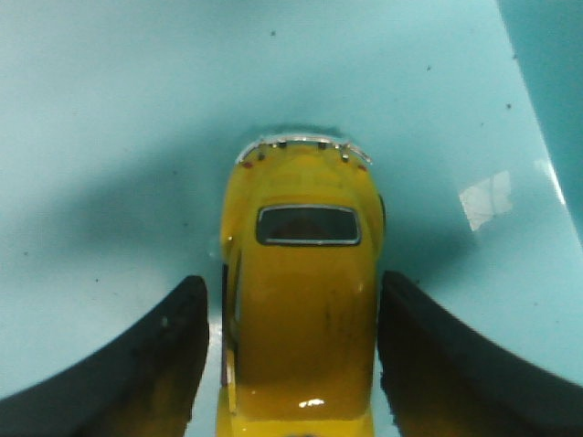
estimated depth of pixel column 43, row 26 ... 12.9 cm.
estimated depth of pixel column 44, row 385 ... 6.2 cm.
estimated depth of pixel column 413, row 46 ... 13.7 cm.
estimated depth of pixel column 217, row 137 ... 13.7 cm.
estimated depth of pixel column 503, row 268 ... 15.0 cm.
